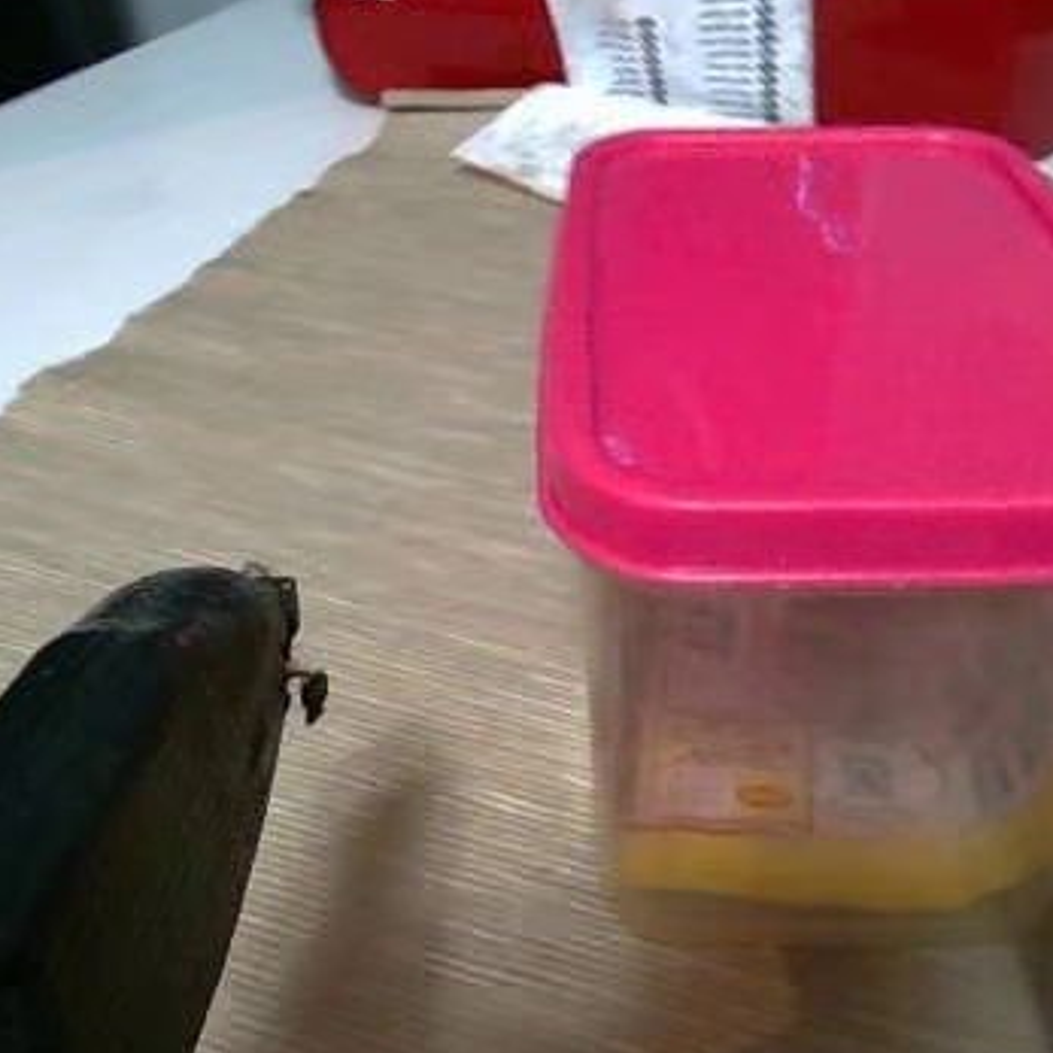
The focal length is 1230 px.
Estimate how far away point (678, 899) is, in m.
0.14
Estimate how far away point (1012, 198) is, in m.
0.16
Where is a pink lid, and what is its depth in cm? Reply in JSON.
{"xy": [851, 356], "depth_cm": 12.4}
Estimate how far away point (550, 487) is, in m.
0.12
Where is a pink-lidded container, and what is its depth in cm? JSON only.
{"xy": [872, 426], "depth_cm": 11.3}
